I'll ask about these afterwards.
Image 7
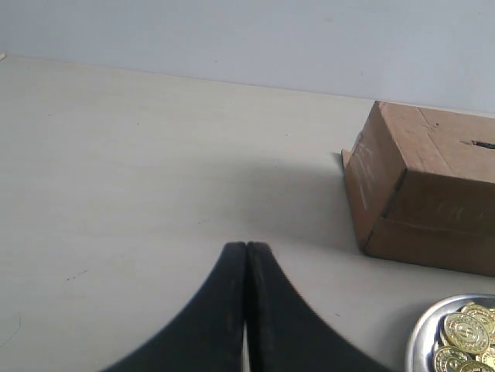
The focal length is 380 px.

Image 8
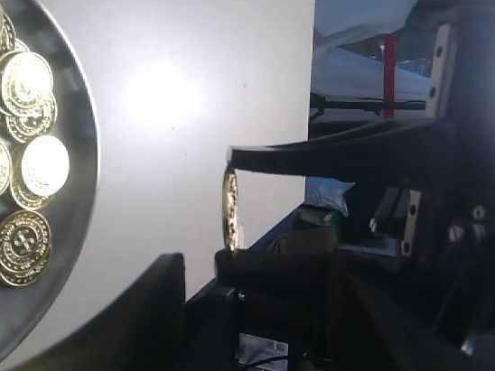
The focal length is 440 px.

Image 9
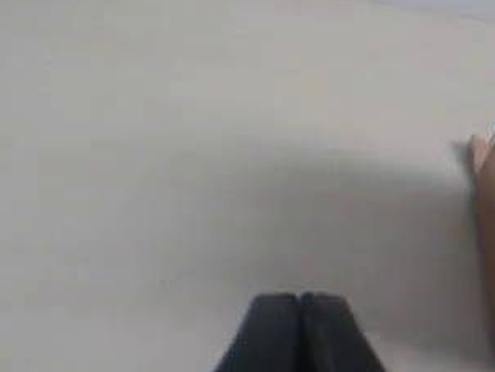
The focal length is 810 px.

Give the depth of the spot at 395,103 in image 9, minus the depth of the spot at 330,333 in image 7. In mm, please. 474
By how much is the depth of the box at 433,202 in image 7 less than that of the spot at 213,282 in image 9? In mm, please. 64
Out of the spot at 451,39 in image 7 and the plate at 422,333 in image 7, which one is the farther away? spot at 451,39 in image 7
